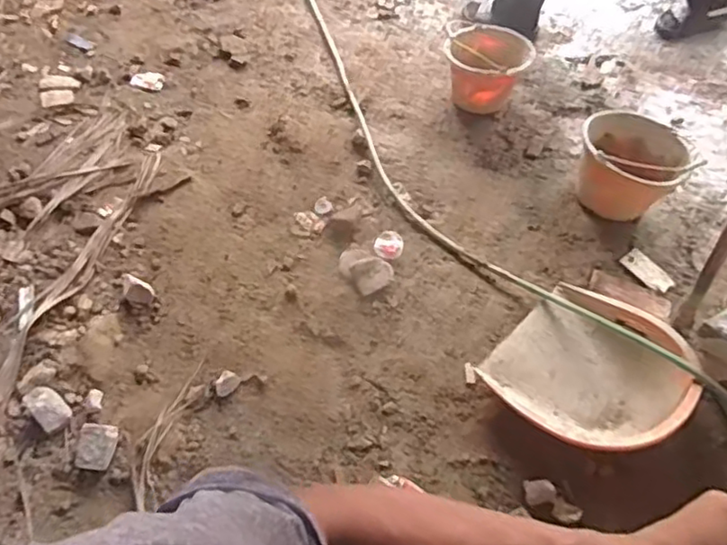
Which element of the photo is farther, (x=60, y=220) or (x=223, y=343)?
(x=60, y=220)

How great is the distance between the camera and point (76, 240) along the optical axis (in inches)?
72.25

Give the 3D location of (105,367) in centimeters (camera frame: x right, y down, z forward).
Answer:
(-69.1, 25.1, 166.3)

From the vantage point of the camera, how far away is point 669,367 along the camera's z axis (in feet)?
5.279

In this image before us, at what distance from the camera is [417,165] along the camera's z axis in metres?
2.046

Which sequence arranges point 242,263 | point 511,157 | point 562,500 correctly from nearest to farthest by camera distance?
point 562,500, point 242,263, point 511,157

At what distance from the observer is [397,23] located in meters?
2.462

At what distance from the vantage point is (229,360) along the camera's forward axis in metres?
1.678

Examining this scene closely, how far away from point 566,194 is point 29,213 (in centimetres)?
165.4

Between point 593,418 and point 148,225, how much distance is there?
132.3 centimetres

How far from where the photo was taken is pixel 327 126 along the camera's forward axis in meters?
2.090

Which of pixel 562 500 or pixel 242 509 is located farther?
pixel 562 500

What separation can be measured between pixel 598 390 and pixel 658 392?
136 millimetres

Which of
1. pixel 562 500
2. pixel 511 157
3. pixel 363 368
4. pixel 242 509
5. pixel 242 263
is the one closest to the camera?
pixel 242 509

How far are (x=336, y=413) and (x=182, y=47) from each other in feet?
5.058

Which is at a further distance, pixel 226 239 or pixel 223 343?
pixel 226 239

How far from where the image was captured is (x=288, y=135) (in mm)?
2068

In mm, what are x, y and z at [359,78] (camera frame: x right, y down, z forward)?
(-20, -699, 2251)

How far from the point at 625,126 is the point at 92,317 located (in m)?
1.609

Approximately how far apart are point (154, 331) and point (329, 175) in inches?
28.61

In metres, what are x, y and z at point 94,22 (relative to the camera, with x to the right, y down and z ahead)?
(-1.062, -0.982, 2.369)

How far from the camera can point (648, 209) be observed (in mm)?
1972

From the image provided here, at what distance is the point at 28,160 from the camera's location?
1979 millimetres
